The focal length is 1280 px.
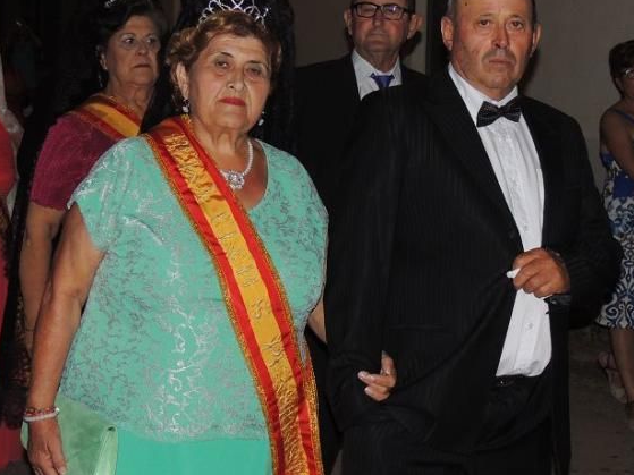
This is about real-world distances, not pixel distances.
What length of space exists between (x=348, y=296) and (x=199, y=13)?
2.66ft

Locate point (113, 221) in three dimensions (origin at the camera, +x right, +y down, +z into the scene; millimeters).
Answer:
(-475, -37, 3001)

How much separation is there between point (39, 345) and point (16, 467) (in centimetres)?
301

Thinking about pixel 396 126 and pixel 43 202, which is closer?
pixel 396 126

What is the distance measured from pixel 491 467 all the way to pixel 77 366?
3.67ft

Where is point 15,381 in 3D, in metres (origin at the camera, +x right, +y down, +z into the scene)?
(-1.13, 0.54, 4.81)

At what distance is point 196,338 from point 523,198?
0.96 metres

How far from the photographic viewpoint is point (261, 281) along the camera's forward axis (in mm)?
3067

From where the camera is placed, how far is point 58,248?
311 centimetres

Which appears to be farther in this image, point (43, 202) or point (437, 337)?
point (43, 202)

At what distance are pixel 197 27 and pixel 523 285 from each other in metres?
1.04

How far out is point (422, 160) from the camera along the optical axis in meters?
3.29

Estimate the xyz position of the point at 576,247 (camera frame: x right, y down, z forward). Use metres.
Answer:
(0.71, 0.03, 3.49)

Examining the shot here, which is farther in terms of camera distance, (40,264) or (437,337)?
(40,264)

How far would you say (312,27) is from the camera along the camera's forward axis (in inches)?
540

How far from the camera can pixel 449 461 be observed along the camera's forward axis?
3368 mm

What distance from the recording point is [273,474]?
3173 millimetres

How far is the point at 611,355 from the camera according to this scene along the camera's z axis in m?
7.17

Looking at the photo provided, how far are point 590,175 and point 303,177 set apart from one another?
2.85ft

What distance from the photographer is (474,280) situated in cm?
324

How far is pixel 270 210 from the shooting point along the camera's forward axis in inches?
126
